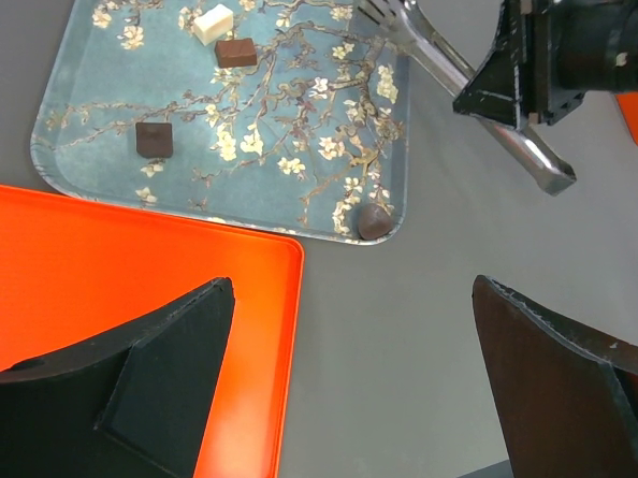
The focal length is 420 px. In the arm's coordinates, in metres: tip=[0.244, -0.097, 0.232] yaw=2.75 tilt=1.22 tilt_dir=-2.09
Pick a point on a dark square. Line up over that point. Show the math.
Dark square: at (154, 135)
Where the gripper would land: (268, 335)
Gap right in the image ≈ -0.104 m
Gap up in the image ≈ 0.150 m
Image right, in the arm's axes = (cos(yaw), sin(yaw)) = (cos(2.75), sin(2.75)) = (-0.924, 0.382)
Image up, in the arm's axes = (-sin(yaw), cos(yaw)) = (-0.382, -0.924)
Move = gap right × image right + gap up × image up = -0.104 × (-0.924, 0.382) + 0.150 × (-0.382, -0.924) = (0.039, -0.178) m
Target = tip + move = (0.244, -0.097) + (0.039, -0.178) = (0.283, -0.275) m
Length of the move = √(0.039² + (-0.178)²) = 0.182 m
Already lined up (within 0.02 m)? 0.182 ≥ 0.02, so no
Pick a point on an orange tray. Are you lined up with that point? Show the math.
Orange tray: at (127, 259)
Where the gripper would land: (268, 335)
Gap right in the image ≈ -0.112 m
Gap up in the image ≈ 0.053 m
Image right, in the arm's axes = (cos(yaw), sin(yaw)) = (cos(2.75), sin(2.75)) = (-0.924, 0.382)
Image up, in the arm's axes = (-sin(yaw), cos(yaw)) = (-0.382, -0.924)
Move = gap right × image right + gap up × image up = -0.112 × (-0.924, 0.382) + 0.053 × (-0.382, -0.924) = (0.083, -0.092) m
Target = tip + move = (0.244, -0.097) + (0.083, -0.092) = (0.327, -0.189) m
Length of the move = √(0.083² + (-0.092)²) = 0.124 m
Lined up (within 0.02 m)? 0.124 ≥ 0.02, so no
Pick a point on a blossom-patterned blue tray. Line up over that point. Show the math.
Blossom-patterned blue tray: at (292, 141)
Where the gripper would land: (268, 335)
Gap right in the image ≈ 0.010 m
Gap up in the image ≈ 0.175 m
Image right, in the arm's axes = (cos(yaw), sin(yaw)) = (cos(2.75), sin(2.75)) = (-0.924, 0.382)
Image up, in the arm's axes = (-sin(yaw), cos(yaw)) = (-0.382, -0.924)
Move = gap right × image right + gap up × image up = 0.010 × (-0.924, 0.382) + 0.175 × (-0.382, -0.924) = (-0.076, -0.158) m
Target = tip + move = (0.244, -0.097) + (-0.076, -0.158) = (0.168, -0.255) m
Length of the move = √((-0.076)² + (-0.158)²) = 0.175 m
Already lined up (within 0.02 m)? 0.175 ≥ 0.02, so no
